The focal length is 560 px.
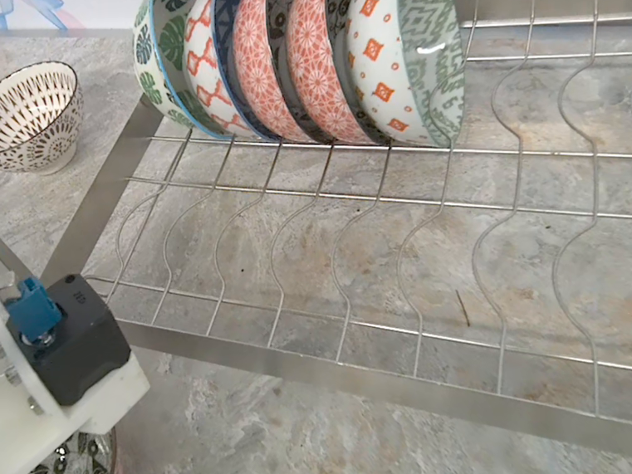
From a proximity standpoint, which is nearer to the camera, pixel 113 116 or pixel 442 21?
pixel 442 21

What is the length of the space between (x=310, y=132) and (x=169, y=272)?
140mm

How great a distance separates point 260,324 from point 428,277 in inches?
4.29

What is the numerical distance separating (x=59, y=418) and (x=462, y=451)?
0.201 meters

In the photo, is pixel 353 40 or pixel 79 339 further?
pixel 353 40

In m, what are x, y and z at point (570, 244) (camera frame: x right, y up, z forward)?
(0.147, -0.005, 0.356)

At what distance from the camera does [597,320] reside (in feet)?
1.068

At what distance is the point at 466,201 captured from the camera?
386 mm

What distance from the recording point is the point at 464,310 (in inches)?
13.46

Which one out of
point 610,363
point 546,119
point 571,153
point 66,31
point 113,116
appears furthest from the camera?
point 66,31

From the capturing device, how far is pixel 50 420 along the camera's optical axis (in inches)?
7.51

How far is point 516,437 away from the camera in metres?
0.296

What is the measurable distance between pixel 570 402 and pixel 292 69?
0.229 meters

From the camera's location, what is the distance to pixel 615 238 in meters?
0.354

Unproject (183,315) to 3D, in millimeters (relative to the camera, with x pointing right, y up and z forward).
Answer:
(-94, -51, 373)

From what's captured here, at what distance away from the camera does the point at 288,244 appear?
1.291 feet

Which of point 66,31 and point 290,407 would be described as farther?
point 66,31

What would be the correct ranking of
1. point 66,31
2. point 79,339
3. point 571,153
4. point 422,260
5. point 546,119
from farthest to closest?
point 66,31 → point 546,119 → point 571,153 → point 422,260 → point 79,339

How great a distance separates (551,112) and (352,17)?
17.7 centimetres

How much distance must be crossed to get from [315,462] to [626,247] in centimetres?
21.3

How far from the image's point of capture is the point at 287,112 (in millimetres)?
342

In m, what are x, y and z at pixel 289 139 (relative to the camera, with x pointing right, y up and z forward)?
(-0.022, 0.061, 0.378)

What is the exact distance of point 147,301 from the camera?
385 mm
